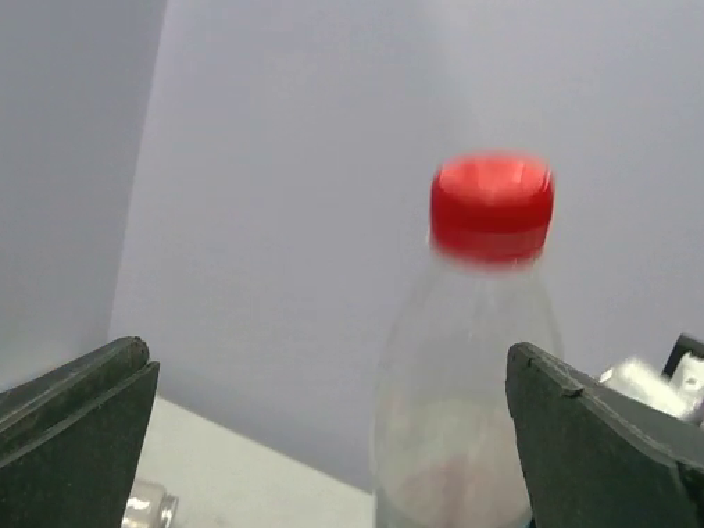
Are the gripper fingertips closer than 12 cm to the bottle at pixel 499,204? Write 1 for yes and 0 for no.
1
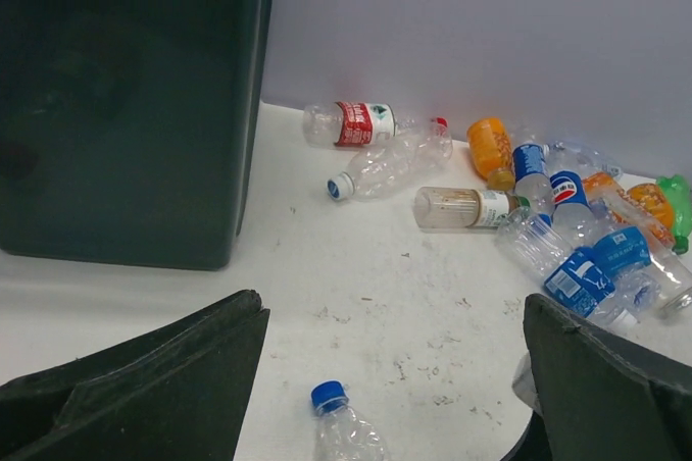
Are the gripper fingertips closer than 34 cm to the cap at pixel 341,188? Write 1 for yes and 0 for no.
0
